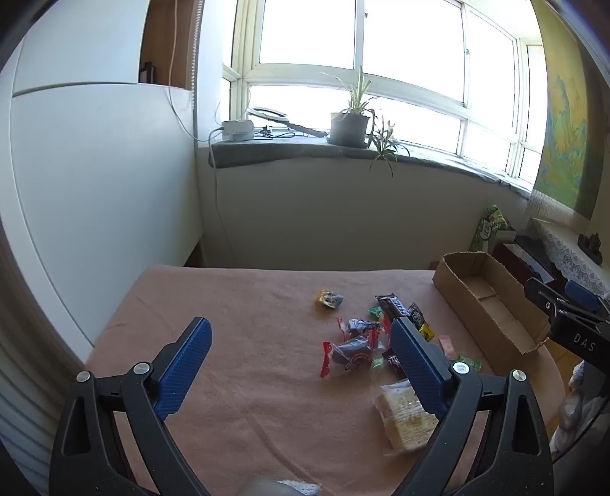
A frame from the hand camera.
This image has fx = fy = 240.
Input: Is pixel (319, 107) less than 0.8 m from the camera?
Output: no
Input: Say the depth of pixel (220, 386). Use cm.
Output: 24.4 cm
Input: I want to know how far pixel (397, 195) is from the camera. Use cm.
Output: 78.2 cm
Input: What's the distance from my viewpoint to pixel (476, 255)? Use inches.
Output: 16.6 in
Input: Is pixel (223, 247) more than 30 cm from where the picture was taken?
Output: yes
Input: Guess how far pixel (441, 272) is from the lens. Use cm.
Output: 39.5 cm
